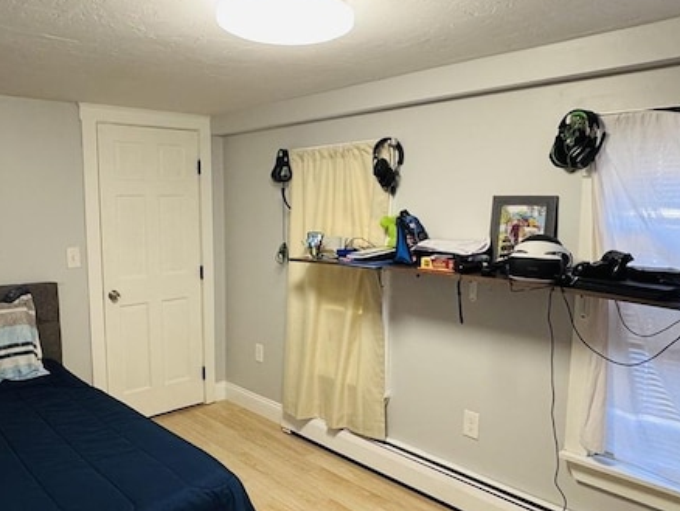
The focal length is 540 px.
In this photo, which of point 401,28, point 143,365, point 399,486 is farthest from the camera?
point 143,365

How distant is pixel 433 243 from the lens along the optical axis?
256 centimetres

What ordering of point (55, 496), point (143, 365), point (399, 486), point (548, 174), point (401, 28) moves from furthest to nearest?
point (143, 365), point (399, 486), point (548, 174), point (401, 28), point (55, 496)

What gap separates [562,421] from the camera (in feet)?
7.94

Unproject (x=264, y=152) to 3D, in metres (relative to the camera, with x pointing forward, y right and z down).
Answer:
(3.68, -0.53, -0.70)

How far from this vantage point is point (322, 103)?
10.3 feet

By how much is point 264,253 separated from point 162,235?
0.73 metres

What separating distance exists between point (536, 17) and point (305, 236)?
1838 mm

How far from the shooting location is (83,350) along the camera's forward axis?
3.34 meters

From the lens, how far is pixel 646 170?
2119 millimetres

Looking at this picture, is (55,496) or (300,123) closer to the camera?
(55,496)

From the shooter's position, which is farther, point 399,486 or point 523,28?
point 399,486

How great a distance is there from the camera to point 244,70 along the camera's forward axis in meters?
2.51

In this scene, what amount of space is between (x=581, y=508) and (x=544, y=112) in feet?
5.54

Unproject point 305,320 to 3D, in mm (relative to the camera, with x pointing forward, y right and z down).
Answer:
(3412, -230, 415)

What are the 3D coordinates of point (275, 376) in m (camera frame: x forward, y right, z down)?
(3.78, -0.46, 0.86)

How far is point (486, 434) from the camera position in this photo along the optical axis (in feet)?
8.78

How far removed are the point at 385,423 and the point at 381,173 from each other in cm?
139

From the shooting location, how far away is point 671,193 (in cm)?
207

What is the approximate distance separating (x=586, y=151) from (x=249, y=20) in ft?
4.61

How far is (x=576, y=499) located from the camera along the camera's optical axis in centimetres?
239

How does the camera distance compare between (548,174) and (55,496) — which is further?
(548,174)

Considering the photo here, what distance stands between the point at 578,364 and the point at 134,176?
2.82 meters
